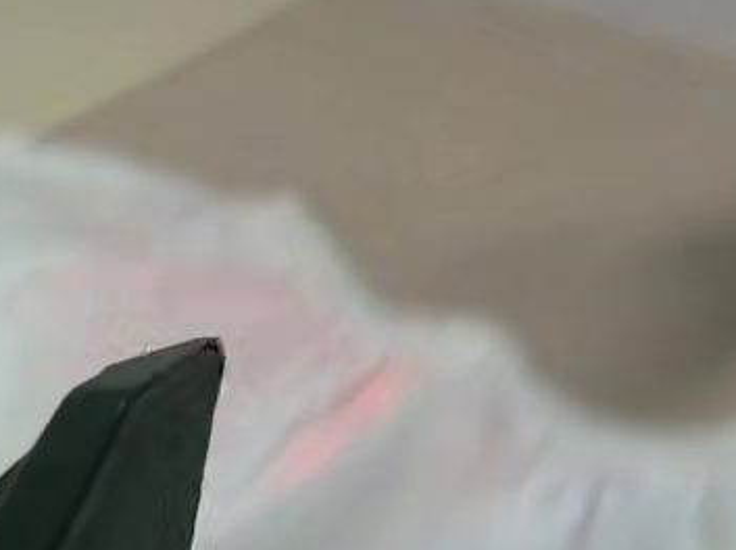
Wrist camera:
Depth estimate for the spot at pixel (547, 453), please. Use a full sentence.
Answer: Judging by eye, the spot at pixel (547, 453) is 25.3 cm from the camera.
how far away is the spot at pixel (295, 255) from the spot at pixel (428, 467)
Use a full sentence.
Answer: The spot at pixel (428, 467) and the spot at pixel (295, 255) are 12.7 cm apart.
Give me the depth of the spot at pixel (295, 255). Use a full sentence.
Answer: The spot at pixel (295, 255) has a depth from the camera of 33.6 cm.
